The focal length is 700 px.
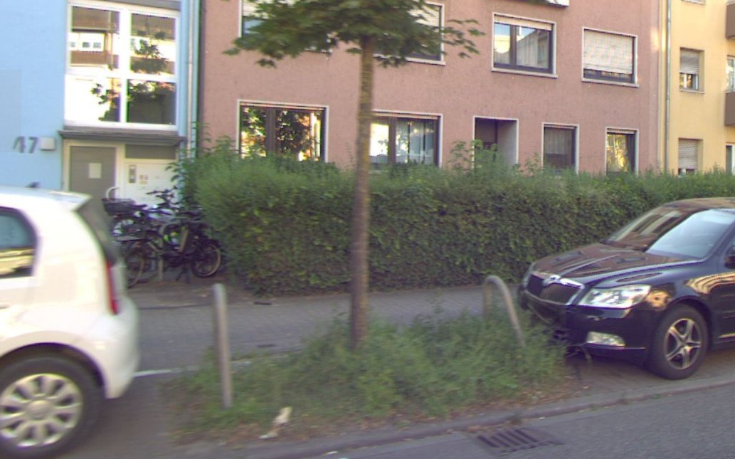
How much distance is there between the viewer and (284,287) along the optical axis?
9.30 metres

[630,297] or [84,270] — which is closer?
[84,270]

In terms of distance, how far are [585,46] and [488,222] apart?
11556 mm

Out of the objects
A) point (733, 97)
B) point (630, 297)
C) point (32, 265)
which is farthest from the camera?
point (733, 97)

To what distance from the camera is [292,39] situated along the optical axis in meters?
5.48

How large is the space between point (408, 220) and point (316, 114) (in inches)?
309

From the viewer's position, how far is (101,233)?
4817 millimetres

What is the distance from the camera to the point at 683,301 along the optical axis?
592 centimetres

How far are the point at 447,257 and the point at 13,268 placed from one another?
6480mm

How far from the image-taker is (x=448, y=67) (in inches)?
703

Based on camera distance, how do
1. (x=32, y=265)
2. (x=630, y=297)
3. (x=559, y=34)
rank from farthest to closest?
(x=559, y=34) > (x=630, y=297) > (x=32, y=265)

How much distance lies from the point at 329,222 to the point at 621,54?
14.3 metres

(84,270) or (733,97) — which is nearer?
(84,270)

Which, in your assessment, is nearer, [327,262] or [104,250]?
[104,250]

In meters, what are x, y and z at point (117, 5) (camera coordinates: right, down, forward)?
(-5.12, -4.51, 15.34)

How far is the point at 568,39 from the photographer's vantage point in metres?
19.1

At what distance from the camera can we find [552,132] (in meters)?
19.6

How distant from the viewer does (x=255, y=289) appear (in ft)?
30.8

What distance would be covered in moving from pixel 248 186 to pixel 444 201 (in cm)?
266

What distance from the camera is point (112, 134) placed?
15513mm

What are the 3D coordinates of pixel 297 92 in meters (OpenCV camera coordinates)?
(-1.58, -3.05, 16.56)

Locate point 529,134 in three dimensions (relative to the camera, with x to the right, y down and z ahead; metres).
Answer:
(4.48, -2.49, 18.84)

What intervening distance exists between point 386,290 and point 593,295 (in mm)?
3952
